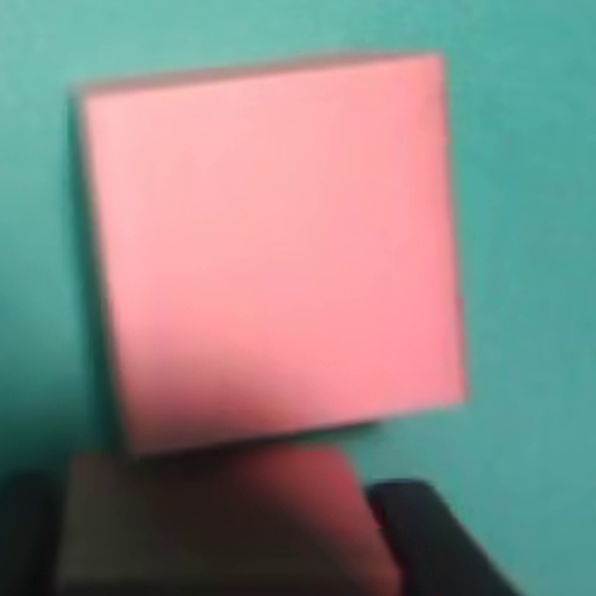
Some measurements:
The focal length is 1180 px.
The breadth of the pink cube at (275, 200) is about twenty-nine millimetres.
